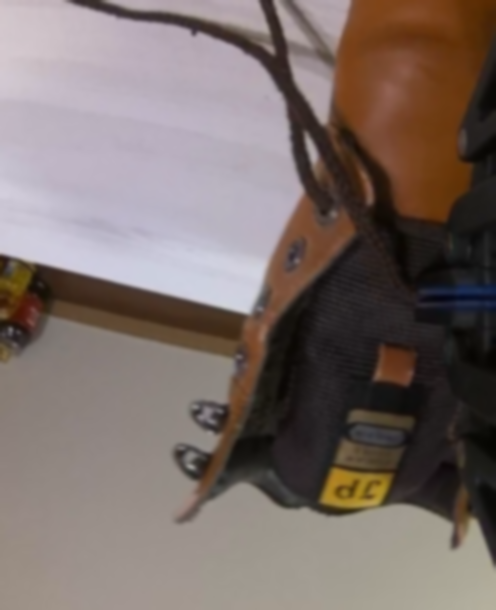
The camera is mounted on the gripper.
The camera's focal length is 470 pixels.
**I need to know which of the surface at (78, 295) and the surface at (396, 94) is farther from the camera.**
The surface at (78, 295)

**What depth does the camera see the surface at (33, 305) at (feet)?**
5.8 ft

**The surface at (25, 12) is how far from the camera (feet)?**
0.6 ft

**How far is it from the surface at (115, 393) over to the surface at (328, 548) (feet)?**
3.3 ft

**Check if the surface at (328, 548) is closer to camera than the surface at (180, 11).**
Nope

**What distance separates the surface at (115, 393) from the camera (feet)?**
5.8 ft

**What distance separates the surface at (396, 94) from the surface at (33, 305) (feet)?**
6.1 ft

